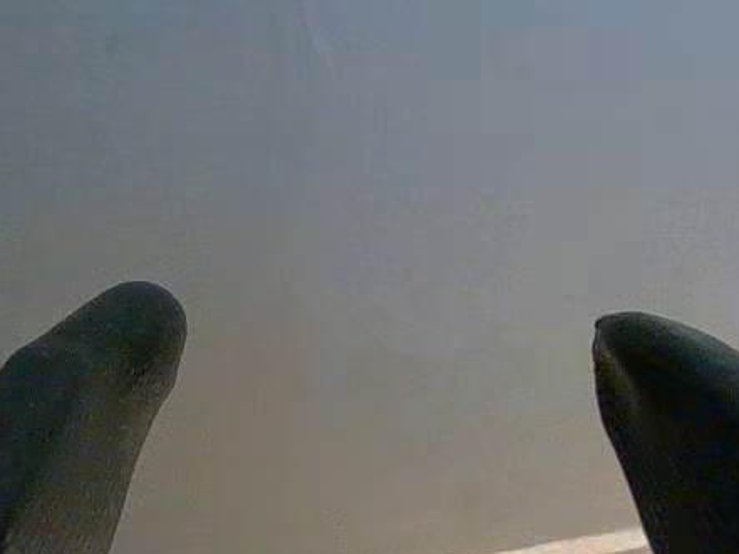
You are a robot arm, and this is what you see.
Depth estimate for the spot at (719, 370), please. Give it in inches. 3.2 in.
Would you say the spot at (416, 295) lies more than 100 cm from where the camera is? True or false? False.
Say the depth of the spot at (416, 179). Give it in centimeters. 34.0 cm.
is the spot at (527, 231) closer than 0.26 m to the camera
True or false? False.
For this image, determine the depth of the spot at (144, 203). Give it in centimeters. 30.6 cm.
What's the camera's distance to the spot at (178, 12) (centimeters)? 25.0 cm.
